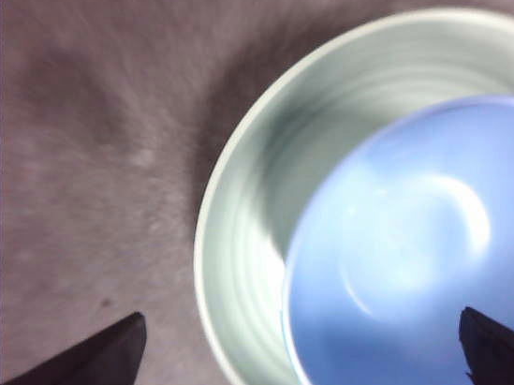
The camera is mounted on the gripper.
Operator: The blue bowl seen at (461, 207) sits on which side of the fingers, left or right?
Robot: For the blue bowl, it's right.
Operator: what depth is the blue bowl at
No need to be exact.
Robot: Roughly 20cm.
